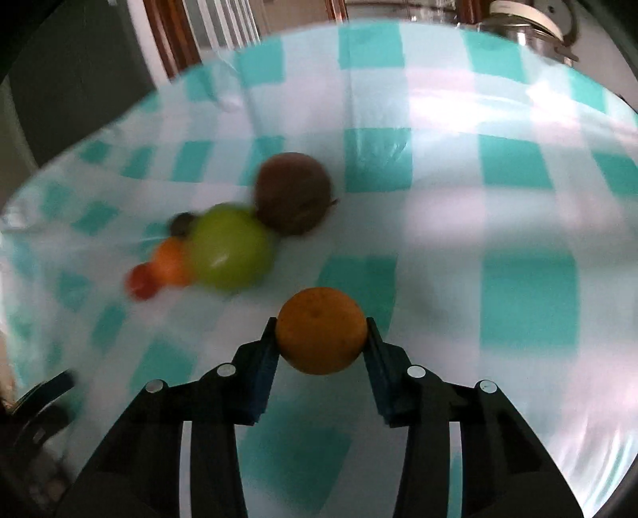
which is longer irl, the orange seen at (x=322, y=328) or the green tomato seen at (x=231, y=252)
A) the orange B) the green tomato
B

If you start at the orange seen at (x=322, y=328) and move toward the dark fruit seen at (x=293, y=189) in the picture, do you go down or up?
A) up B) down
A

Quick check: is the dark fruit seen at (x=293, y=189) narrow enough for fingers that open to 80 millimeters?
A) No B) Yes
B

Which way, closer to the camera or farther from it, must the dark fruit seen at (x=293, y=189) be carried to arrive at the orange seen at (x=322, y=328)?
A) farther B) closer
B

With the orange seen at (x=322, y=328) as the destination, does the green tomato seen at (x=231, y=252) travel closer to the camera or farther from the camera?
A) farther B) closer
B

